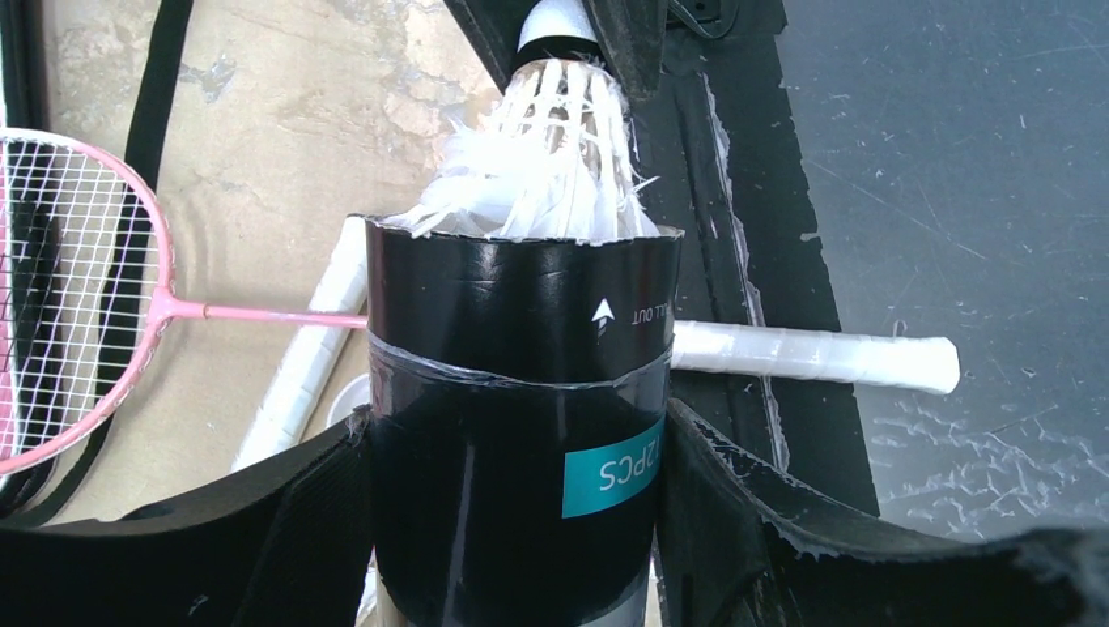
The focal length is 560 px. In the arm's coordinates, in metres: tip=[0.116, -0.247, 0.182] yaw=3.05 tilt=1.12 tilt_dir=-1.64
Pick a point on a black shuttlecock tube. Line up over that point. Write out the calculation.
Black shuttlecock tube: at (521, 327)
Spot straight below the gripper: (533, 413)
Offset right in the picture ≈ 0.003 m
Offset up in the picture ≈ 0.006 m
Picture right, in the arm's axes = (cos(yaw), sin(yaw)) = (cos(3.05), sin(3.05)) = (-0.996, 0.091)
Picture up, in the arm's axes = (-sin(yaw), cos(yaw)) = (-0.091, -0.996)
Move = offset right × picture right + offset up × picture up = 0.003 × (-0.996, 0.091) + 0.006 × (-0.091, -0.996) = (-0.004, -0.006) m
New position = tip + move = (0.116, -0.247) + (-0.004, -0.006) = (0.112, -0.253) m
Length of the move = √((-0.004)² + (-0.006)²) = 0.007 m
Lined up to begin with (within 0.02 m)? 0.007 < 0.02, so yes
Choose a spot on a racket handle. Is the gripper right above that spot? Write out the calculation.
Racket handle: at (903, 362)
Spot straight below the gripper: (533, 413)
Offset right in the picture ≈ 0.179 m
Offset up in the picture ≈ 0.044 m
Picture right, in the arm's axes = (cos(yaw), sin(yaw)) = (cos(3.05), sin(3.05)) = (-0.996, 0.091)
Picture up, in the arm's axes = (-sin(yaw), cos(yaw)) = (-0.091, -0.996)
Move = offset right × picture right + offset up × picture up = 0.179 × (-0.996, 0.091) + 0.044 × (-0.091, -0.996) = (-0.182, -0.028) m
New position = tip + move = (0.116, -0.247) + (-0.182, -0.028) = (-0.066, -0.275) m
Length of the move = √((-0.182)² + (-0.028)²) = 0.184 m
Lined up (within 0.02 m)? 0.184 ≥ 0.02, so no
